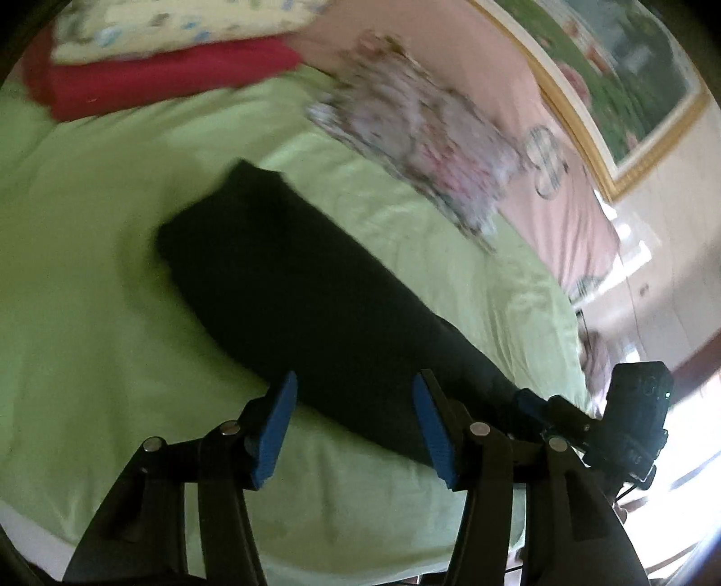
Question: ok so the spot at [398, 473] and the spot at [559, 376], which one is further away from the camera in this shot
a: the spot at [398, 473] b: the spot at [559, 376]
Answer: b: the spot at [559, 376]

Question: distance camera the spot at [184, 353]
a: 2.7in b: 19.3in c: 10.0in d: 5.2in
Answer: d: 5.2in

Question: How far does the spot at [398, 473] sit from the spot at [138, 343]?
a: 7.6in b: 3.6in c: 1.7in d: 16.1in
Answer: a: 7.6in

Question: Who's farther from the camera here, the spot at [138, 343] or the spot at [383, 127]?
a: the spot at [138, 343] b: the spot at [383, 127]
Answer: b: the spot at [383, 127]

Question: Work out how far the spot at [271, 478] is from the camera's viewpoint.
a: 23.5in b: 10.8in c: 5.0in
Answer: c: 5.0in

Question: Depth to the spot at [212, 412], please.
a: 2.9in b: 5.0in
Answer: b: 5.0in

